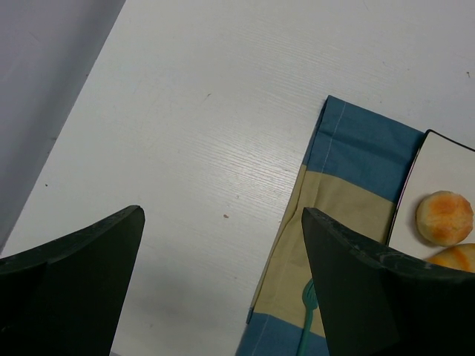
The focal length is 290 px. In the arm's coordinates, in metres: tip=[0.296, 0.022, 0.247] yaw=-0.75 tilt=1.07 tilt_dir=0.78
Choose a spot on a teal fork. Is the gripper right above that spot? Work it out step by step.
Teal fork: at (309, 297)
Spot straight below the gripper: (216, 226)
Gap right in the picture ≈ 0.119 m
Gap up in the picture ≈ -0.088 m
Picture right, in the arm's axes = (cos(yaw), sin(yaw)) = (cos(-0.75), sin(-0.75)) = (0.732, -0.682)
Picture up, in the arm's axes = (-sin(yaw), cos(yaw)) = (0.682, 0.732)
Move = gap right × picture right + gap up × picture up = 0.119 × (0.732, -0.682) + (-0.088) × (0.682, 0.732) = (0.027, -0.146) m
Target = tip + move = (0.296, 0.022) + (0.027, -0.146) = (0.323, -0.124) m
Length of the move = √(0.027² + (-0.146)²) = 0.148 m
Lined up (within 0.02 m)? 0.148 ≥ 0.02, so no
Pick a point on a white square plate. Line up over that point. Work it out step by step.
White square plate: at (444, 163)
Spot straight below the gripper: (216, 226)
Gap right in the picture ≈ 0.302 m
Gap up in the picture ≈ 0.085 m
Picture right, in the arm's axes = (cos(yaw), sin(yaw)) = (cos(-0.75), sin(-0.75)) = (0.732, -0.682)
Picture up, in the arm's axes = (-sin(yaw), cos(yaw)) = (0.682, 0.732)
Move = gap right × picture right + gap up × picture up = 0.302 × (0.732, -0.682) + 0.085 × (0.682, 0.732) = (0.279, -0.144) m
Target = tip + move = (0.296, 0.022) + (0.279, -0.144) = (0.575, -0.122) m
Length of the move = √(0.279² + (-0.144)²) = 0.314 m
Already lined up (within 0.02 m)? 0.314 ≥ 0.02, so no
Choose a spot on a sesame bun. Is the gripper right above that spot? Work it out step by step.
Sesame bun: at (444, 214)
Spot straight below the gripper: (216, 226)
Gap right in the picture ≈ 0.272 m
Gap up in the picture ≈ 0.014 m
Picture right, in the arm's axes = (cos(yaw), sin(yaw)) = (cos(-0.75), sin(-0.75)) = (0.732, -0.682)
Picture up, in the arm's axes = (-sin(yaw), cos(yaw)) = (0.682, 0.732)
Move = gap right × picture right + gap up × picture up = 0.272 × (0.732, -0.682) + 0.014 × (0.682, 0.732) = (0.209, -0.175) m
Target = tip + move = (0.296, 0.022) + (0.209, -0.175) = (0.505, -0.153) m
Length of the move = √(0.209² + (-0.175)²) = 0.273 m
Lined up (within 0.02 m)? 0.273 ≥ 0.02, so no
